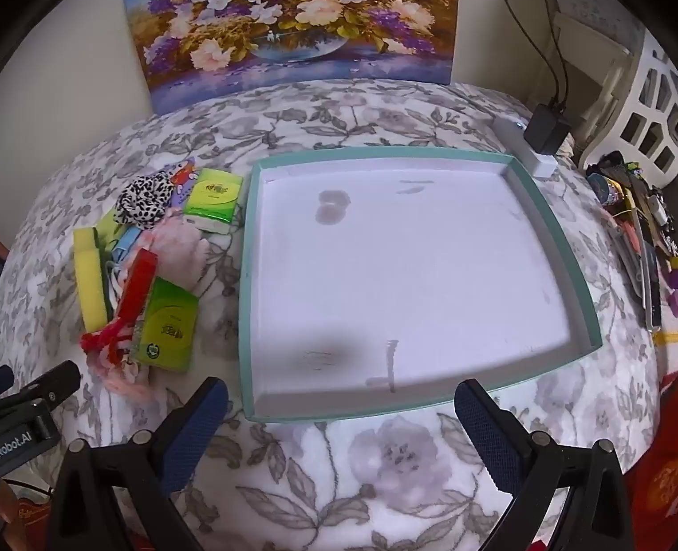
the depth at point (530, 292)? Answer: 20.5 centimeters
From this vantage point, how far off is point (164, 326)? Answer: 16.5 centimeters
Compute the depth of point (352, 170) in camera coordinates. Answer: 27.1 centimeters
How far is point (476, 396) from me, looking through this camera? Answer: 7.8 centimeters
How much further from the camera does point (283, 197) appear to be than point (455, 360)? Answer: 7.7 centimeters
